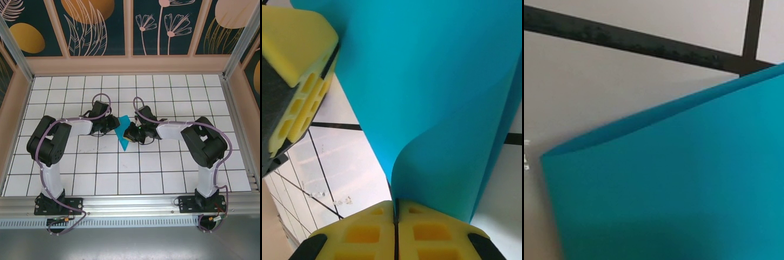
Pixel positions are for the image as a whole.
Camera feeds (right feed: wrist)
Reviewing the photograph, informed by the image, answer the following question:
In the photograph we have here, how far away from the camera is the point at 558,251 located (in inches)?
3.30

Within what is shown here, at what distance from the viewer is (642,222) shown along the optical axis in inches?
3.57

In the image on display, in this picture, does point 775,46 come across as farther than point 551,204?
Yes

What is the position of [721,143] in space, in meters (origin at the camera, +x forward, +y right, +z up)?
(0.097, 0.014, -0.003)

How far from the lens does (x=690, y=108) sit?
0.306ft

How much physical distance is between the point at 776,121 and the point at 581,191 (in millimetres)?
47

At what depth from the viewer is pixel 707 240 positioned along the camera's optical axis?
9.8cm

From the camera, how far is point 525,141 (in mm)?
79

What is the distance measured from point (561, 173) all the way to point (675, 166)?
2.3cm

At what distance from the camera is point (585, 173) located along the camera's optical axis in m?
0.084

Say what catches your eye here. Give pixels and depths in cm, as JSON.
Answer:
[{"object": "sheet", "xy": [738, 175], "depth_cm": 10.1}]

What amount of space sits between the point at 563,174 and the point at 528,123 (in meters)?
0.011

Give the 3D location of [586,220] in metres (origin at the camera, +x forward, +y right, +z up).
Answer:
(0.085, -0.012, -0.016)

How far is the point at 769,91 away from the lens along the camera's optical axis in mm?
102

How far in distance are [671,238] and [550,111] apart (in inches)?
1.39

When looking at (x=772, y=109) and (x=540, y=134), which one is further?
(x=772, y=109)

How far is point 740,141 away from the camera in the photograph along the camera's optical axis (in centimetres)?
10.0
